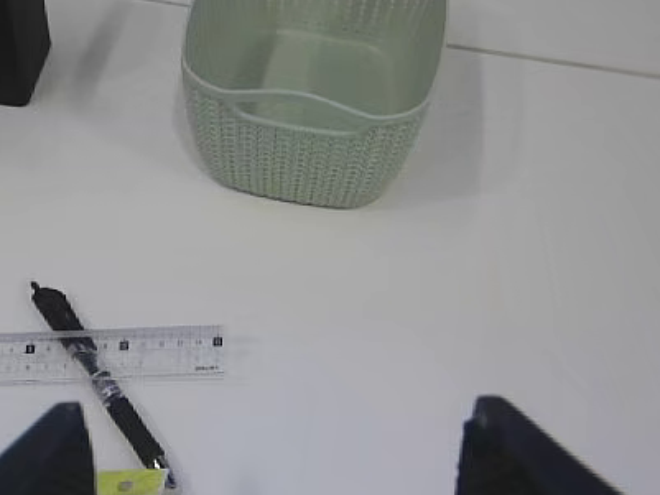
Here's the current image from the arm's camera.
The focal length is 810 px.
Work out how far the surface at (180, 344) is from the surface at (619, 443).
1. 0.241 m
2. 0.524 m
1.
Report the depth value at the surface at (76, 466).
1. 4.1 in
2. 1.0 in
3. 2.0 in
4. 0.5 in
1.
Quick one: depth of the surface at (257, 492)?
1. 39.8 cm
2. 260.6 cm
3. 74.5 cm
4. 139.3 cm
1.
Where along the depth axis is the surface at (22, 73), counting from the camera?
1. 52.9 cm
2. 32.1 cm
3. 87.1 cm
1.
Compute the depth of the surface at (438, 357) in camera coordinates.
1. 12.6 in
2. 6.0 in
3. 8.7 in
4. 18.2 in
4.
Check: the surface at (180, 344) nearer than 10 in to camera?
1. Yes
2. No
2.
